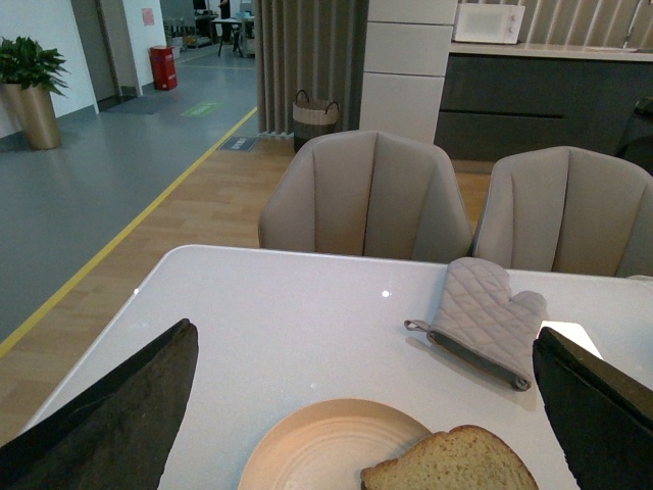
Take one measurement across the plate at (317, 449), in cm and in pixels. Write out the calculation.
Real size: about 16.5 cm
Opposite edges: (258, 444), (413, 444)
Size in pixels = 413 - 258 = 155 px
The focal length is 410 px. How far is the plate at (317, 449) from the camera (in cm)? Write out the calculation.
Depth = focal length * real size / size in pixels = 410 * 16.5 / 155 = 43.6 cm
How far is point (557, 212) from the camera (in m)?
0.88
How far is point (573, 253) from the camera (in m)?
0.90
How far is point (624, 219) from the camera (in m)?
0.86
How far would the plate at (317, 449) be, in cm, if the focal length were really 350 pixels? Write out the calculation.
Depth = focal length * real size / size in pixels = 350 * 16.5 / 155 = 37.3 cm
